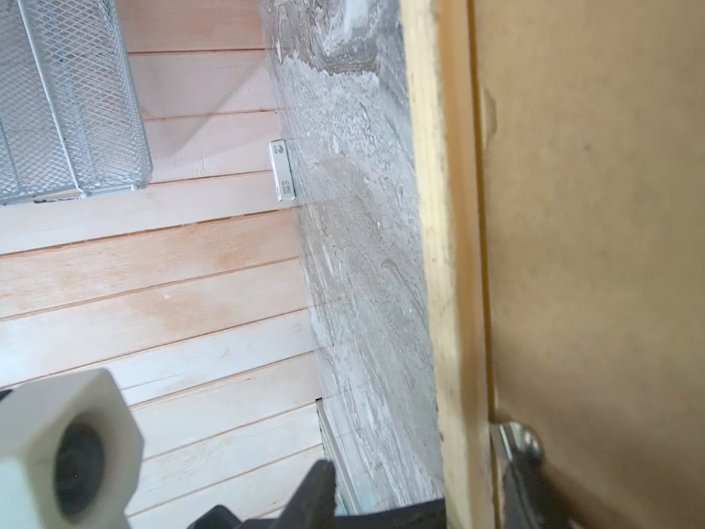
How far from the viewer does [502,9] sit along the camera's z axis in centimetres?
6.5

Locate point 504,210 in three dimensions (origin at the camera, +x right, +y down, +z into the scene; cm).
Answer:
(2.9, -1.0, 7.7)

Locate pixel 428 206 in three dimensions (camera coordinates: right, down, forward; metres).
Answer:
(0.016, -0.012, 0.089)

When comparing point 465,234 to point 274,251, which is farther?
point 274,251

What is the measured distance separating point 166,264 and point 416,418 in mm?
458

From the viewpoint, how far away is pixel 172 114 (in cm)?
53.2

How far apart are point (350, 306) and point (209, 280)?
346 millimetres

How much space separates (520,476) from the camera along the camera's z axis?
0.270ft

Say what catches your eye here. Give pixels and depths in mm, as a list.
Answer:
- small metal clip (523, 439): 88 mm

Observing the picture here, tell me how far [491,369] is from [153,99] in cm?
53.9

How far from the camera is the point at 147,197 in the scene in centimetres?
55.0

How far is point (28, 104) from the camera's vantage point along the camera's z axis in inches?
18.87

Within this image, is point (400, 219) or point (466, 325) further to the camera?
point (400, 219)

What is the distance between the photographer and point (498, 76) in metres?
0.070

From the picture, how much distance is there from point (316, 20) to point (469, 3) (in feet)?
0.601

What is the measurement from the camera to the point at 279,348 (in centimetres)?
63.8

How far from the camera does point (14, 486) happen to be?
91 mm
